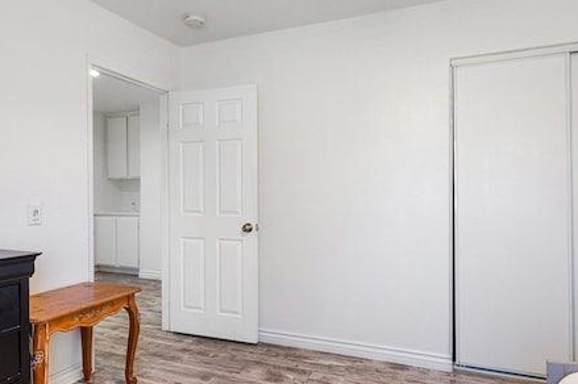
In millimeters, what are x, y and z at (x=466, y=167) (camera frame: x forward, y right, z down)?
(2749, 1232, -166)

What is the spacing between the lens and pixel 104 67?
9.36 feet

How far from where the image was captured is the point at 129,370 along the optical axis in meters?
2.46

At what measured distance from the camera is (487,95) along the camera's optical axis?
8.90 feet

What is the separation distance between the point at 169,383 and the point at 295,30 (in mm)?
2758

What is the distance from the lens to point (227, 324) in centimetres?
331

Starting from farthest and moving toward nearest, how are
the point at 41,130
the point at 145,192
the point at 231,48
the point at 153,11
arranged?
the point at 145,192
the point at 231,48
the point at 153,11
the point at 41,130

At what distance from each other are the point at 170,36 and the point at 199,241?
5.77 ft

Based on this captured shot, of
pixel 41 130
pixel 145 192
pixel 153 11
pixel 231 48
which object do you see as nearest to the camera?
pixel 41 130

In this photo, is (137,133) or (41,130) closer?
(41,130)

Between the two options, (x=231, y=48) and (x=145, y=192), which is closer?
(x=231, y=48)

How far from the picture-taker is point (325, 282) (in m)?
3.12

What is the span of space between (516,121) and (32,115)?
3045 mm

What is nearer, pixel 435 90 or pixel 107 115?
pixel 435 90

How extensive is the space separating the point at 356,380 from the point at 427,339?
62 cm

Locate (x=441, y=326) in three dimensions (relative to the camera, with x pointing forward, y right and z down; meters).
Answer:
(2.78, 1.08, 0.96)

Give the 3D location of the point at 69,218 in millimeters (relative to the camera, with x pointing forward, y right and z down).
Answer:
(2567, -1424, 177)

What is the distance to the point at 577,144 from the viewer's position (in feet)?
8.22

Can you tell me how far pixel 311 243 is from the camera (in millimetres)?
3164

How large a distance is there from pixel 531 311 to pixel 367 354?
1.16m

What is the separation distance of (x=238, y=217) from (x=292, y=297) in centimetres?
80

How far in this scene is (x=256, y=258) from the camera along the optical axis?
3260 millimetres

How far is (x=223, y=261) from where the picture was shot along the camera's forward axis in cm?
334
